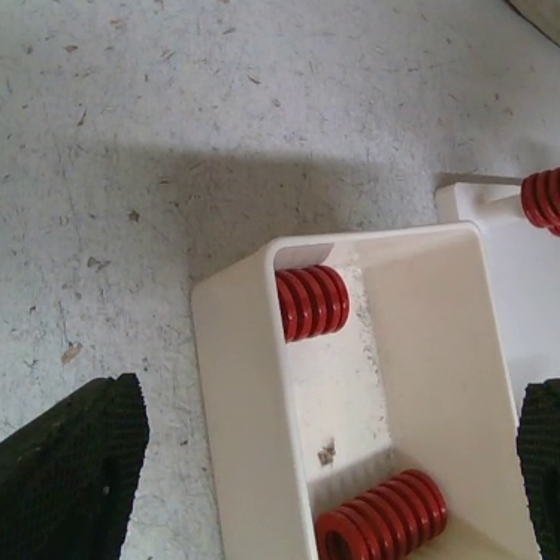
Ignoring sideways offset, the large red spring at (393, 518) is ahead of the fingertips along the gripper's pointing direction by 3 inches.
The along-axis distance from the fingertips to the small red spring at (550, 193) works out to 7 inches.
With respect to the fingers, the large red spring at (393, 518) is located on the right.
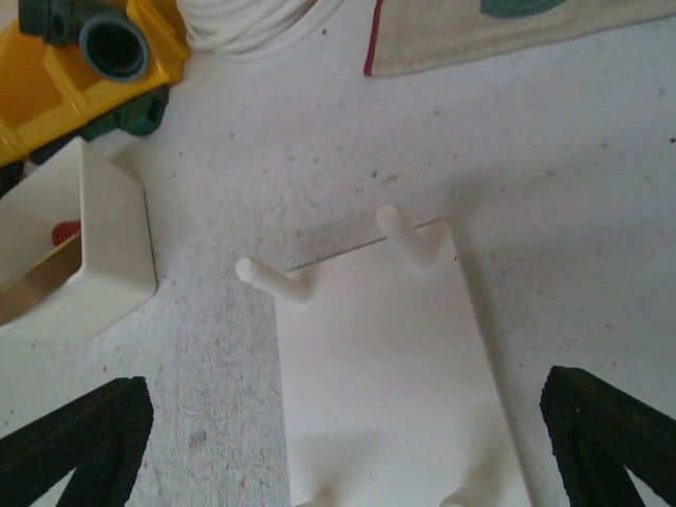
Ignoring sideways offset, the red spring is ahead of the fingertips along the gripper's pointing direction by 11 inches.
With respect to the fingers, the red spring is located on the left.
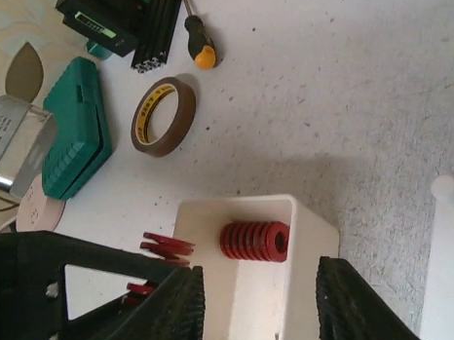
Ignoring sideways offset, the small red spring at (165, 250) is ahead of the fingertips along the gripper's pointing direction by 4 inches.
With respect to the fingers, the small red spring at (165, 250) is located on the left.
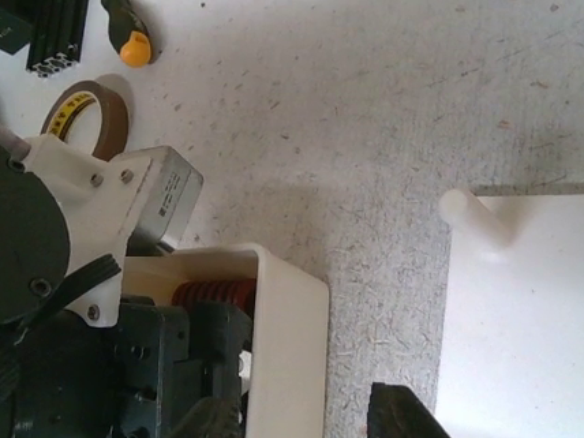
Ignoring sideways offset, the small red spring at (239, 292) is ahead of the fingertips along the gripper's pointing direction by 7 inches.
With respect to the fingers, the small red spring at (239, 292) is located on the left.
